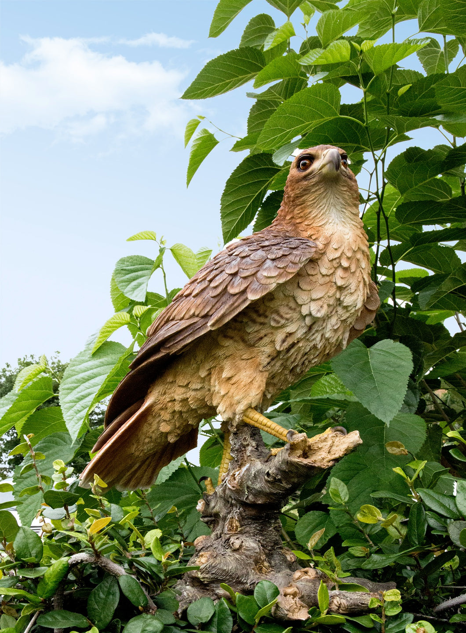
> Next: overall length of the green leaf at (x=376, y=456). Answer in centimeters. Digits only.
13.6
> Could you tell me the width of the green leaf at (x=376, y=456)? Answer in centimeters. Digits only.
9.5
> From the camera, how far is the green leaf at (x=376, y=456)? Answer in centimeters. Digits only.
86.4
